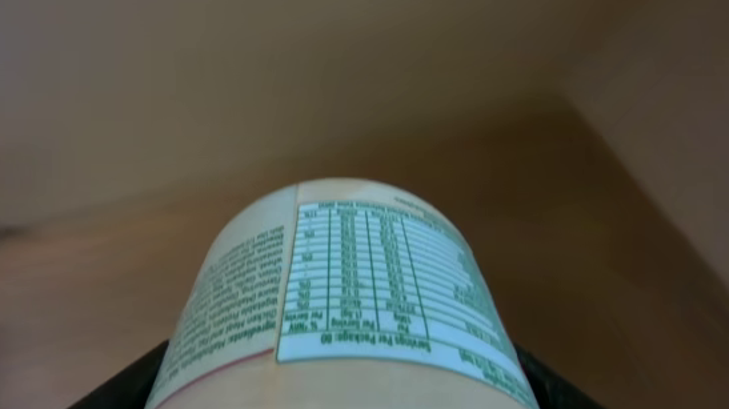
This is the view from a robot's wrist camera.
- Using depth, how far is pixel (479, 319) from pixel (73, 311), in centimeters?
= 36.2
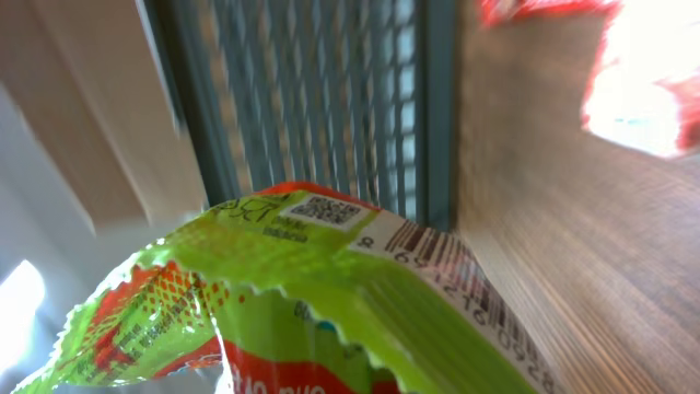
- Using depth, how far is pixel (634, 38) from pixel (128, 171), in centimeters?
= 92.8
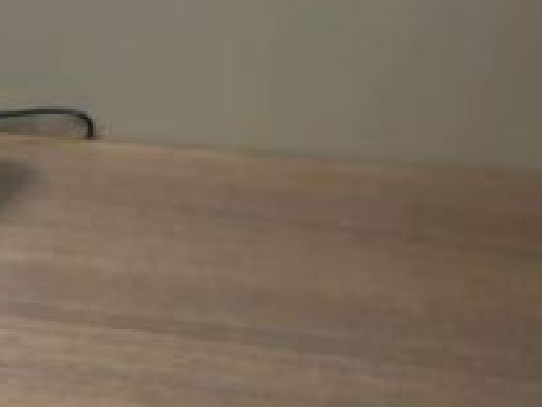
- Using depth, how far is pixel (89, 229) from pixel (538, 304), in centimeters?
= 26.1
